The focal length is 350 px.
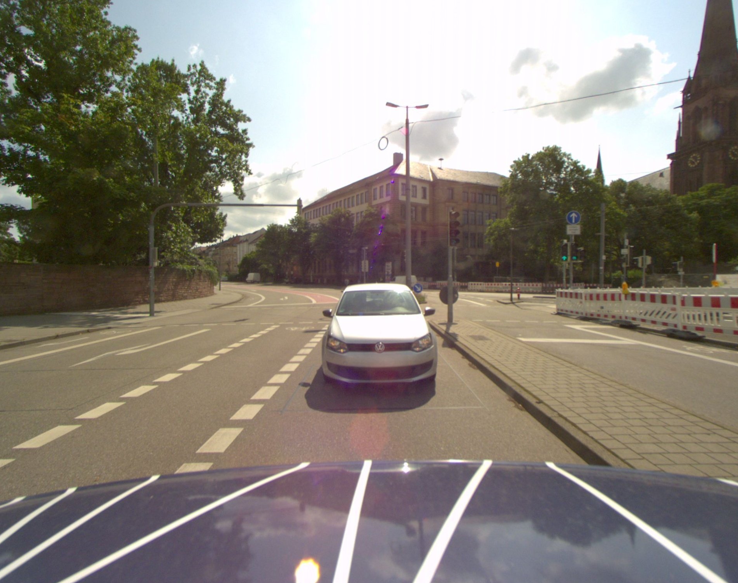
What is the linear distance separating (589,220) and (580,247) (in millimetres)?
3885

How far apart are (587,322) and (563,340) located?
16.1 feet

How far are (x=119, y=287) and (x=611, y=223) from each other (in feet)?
176

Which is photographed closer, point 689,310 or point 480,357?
point 480,357

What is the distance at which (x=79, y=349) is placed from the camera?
30.6 ft

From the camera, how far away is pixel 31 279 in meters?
15.8

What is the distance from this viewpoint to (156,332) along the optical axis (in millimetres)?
12010

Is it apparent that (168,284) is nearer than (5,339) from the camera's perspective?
No

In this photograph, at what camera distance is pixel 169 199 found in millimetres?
21931

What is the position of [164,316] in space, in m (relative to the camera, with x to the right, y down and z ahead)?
(-9.99, 1.18, 17.25)

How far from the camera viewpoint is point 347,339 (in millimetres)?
4855

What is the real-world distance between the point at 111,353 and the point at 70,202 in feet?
62.2

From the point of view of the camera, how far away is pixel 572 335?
10.2 m

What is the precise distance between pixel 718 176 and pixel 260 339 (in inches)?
4330

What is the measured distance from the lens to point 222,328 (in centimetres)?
1277

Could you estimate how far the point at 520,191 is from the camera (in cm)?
4968

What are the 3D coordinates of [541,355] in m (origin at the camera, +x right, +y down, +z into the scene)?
(3.48, 1.28, 7.21)

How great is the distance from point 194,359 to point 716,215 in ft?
283

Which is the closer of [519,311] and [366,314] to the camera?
[366,314]

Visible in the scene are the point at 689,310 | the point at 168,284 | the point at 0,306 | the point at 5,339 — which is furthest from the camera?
the point at 168,284

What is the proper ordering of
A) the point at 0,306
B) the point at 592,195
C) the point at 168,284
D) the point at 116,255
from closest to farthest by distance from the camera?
the point at 0,306
the point at 116,255
the point at 168,284
the point at 592,195

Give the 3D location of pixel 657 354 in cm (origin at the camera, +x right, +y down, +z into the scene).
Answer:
(621, 136, 770)

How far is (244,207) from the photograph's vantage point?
17.5 m
